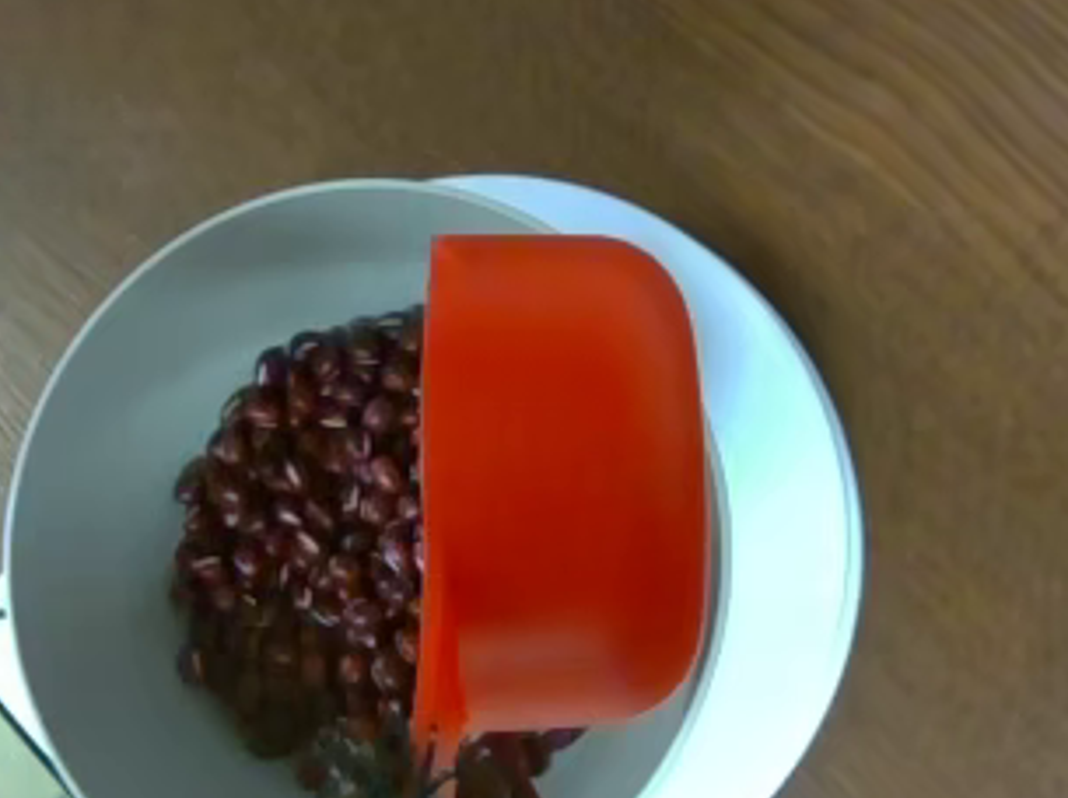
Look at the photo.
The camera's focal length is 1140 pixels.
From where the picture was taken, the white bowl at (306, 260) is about 20.8 centimeters away.
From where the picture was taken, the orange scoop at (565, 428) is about 10.3 centimeters away.
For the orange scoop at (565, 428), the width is 2.6 centimeters.
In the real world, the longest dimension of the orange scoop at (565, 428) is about 4.7 centimeters.
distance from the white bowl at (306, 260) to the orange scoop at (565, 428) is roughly 11.4 centimeters
